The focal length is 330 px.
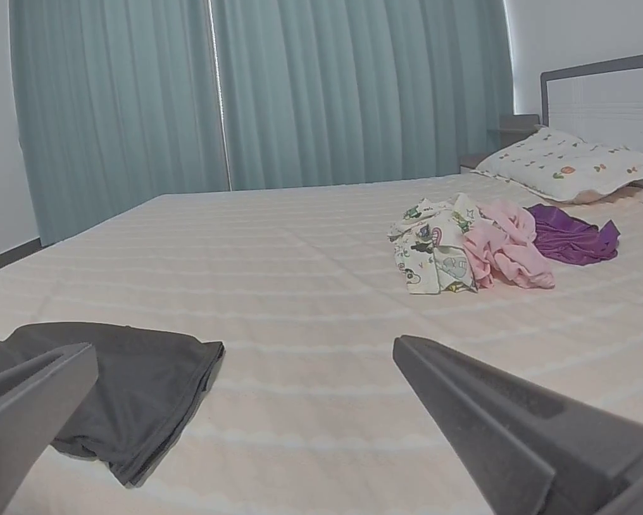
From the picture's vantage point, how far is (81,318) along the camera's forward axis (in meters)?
0.48

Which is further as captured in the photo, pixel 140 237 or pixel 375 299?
pixel 140 237

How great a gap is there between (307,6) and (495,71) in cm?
113.9

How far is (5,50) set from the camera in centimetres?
130.5

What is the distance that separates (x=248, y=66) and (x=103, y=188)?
1.29 m

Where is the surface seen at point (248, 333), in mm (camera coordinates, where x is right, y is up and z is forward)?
(-104, -114, 482)

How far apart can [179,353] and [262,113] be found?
5.252 feet

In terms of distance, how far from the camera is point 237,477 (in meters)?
0.27

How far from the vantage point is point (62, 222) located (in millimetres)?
1945

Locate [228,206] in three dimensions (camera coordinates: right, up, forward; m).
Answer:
(-0.360, 0.194, 1.245)

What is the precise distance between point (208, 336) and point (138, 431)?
19.3cm

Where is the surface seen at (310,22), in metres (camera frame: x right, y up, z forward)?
(-0.001, 1.252, 1.505)

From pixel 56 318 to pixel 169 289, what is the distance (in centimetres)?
22.1

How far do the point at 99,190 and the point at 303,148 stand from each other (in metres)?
1.44

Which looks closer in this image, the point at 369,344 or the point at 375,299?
the point at 369,344

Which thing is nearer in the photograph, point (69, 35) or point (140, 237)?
point (140, 237)

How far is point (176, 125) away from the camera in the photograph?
1.72m

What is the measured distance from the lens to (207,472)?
270mm

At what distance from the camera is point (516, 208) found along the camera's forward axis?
664 millimetres

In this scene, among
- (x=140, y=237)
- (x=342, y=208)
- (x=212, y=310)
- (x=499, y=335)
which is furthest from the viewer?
(x=342, y=208)

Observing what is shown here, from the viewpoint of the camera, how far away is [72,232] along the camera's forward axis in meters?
1.98

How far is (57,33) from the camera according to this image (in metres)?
1.39

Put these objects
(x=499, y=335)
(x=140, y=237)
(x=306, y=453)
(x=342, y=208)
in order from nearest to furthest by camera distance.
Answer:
(x=306, y=453)
(x=499, y=335)
(x=140, y=237)
(x=342, y=208)
